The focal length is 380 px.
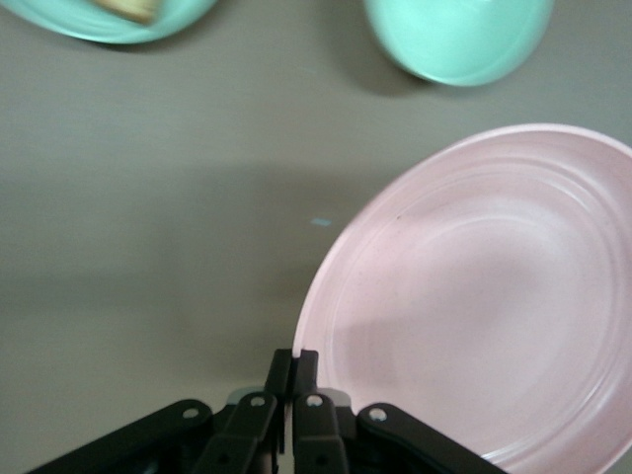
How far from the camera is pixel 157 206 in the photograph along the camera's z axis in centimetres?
33.3

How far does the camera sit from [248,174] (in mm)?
337

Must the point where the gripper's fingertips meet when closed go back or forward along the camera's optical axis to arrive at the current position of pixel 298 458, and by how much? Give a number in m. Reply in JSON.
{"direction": "back", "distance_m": 0.076}

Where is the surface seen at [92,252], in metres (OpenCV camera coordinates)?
(-0.199, 0.010, 0.334)

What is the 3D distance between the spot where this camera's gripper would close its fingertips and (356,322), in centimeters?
3.8

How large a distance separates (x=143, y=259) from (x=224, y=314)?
0.089 m

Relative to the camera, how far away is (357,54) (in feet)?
1.073

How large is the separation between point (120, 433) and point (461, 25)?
368mm

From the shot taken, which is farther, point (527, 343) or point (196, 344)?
point (196, 344)

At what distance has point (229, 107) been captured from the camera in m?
0.323

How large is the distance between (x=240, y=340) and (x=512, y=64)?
358 mm

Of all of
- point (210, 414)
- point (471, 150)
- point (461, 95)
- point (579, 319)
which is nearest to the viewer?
point (210, 414)

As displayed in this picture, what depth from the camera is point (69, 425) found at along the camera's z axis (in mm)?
367

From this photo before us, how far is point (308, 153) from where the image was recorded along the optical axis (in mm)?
340

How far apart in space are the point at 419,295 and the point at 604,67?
0.346m

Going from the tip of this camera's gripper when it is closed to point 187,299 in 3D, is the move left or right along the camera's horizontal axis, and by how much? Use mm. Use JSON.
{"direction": "left", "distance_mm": 112}

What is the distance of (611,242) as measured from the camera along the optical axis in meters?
0.173

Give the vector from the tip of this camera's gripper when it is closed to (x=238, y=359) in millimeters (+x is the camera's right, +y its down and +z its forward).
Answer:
(-69, 54, 210)

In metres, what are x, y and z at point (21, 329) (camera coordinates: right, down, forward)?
(-0.268, 0.079, 0.341)

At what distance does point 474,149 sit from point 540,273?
7.4 cm

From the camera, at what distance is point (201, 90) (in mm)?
317

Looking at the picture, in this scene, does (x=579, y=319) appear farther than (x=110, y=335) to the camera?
No

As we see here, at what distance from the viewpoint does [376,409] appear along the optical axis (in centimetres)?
11.3

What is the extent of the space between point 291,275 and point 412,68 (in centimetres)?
20.5

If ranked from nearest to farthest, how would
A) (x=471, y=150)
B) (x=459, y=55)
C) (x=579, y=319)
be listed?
(x=471, y=150) → (x=579, y=319) → (x=459, y=55)

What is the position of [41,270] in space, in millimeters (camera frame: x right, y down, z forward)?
(-242, 25, 332)

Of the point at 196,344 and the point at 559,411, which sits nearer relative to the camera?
the point at 559,411
